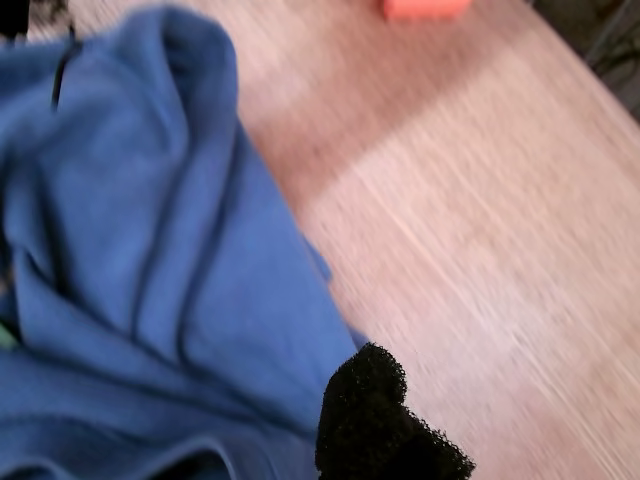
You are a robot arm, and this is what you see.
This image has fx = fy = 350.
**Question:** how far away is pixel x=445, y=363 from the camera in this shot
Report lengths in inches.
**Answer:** 7.8

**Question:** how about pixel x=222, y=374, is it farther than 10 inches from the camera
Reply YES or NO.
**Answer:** NO

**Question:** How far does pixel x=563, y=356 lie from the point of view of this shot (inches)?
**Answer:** 8.0

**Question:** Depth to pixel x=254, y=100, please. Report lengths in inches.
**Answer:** 8.9

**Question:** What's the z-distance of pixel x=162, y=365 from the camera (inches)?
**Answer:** 6.6

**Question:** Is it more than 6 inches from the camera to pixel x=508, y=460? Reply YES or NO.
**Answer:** YES

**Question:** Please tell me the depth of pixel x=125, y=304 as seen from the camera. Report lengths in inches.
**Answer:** 6.7

